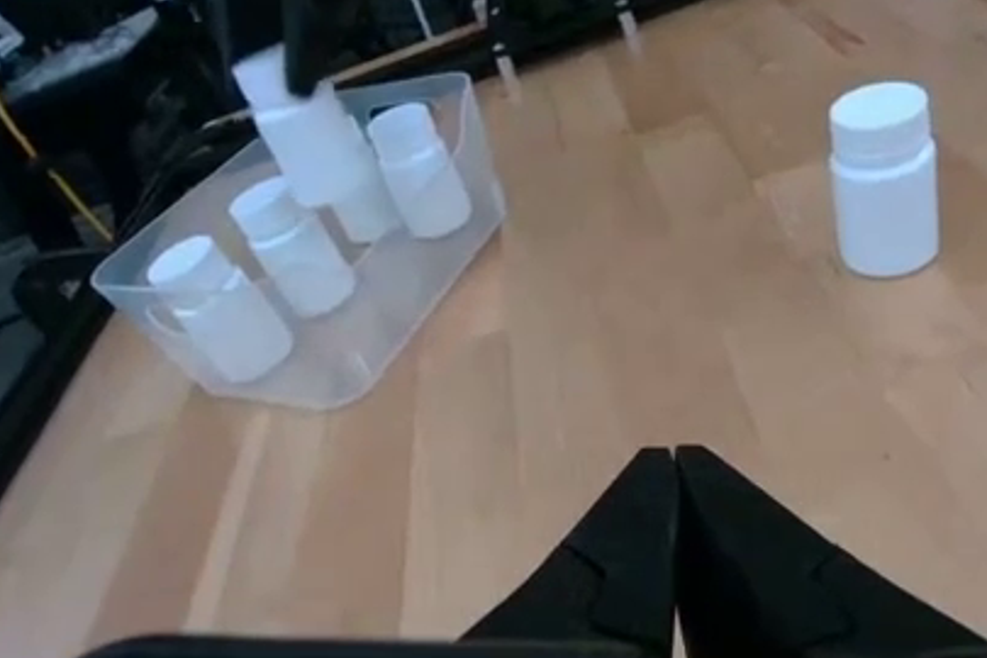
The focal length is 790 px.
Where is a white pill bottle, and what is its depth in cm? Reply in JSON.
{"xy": [878, 115], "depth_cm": 29.7}
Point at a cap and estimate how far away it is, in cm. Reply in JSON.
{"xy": [191, 269], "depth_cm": 38.6}
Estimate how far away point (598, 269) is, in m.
0.403
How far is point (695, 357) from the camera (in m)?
0.333
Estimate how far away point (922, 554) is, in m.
0.235
